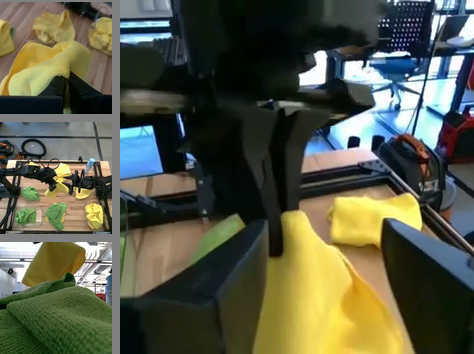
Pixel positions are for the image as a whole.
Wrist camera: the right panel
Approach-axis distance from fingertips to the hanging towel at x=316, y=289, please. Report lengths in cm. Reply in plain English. Depth-wise, along the approach, the hanging towel at x=316, y=289 lies in front of the fingers by 3 cm.
